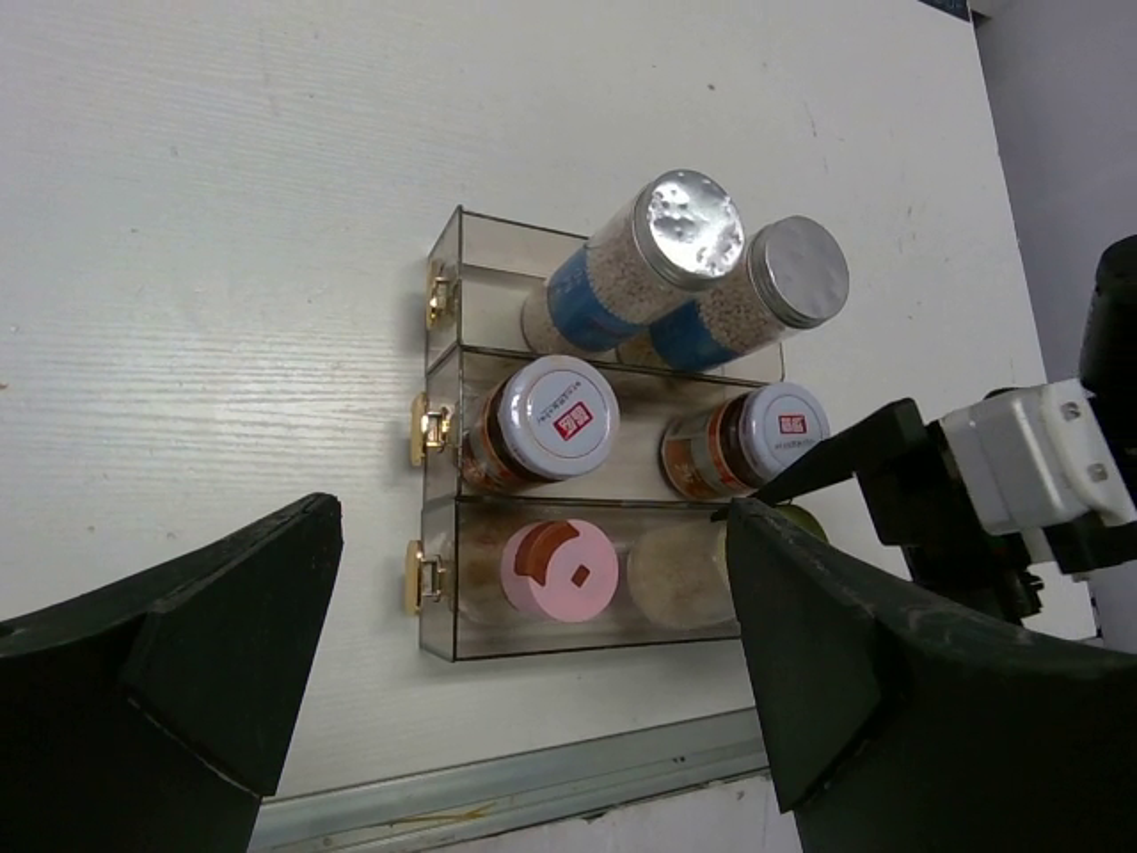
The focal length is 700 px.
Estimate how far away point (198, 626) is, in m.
0.092
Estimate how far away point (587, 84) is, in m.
0.514
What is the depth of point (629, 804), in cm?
42.5
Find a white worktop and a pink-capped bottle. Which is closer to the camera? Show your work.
White worktop: pixel (215, 267), depth ≈ 38.0 cm
Pink-capped bottle: pixel (560, 566), depth ≈ 31.6 cm
Compare the depths: 31.6 < 38.0
Answer: pink-capped bottle
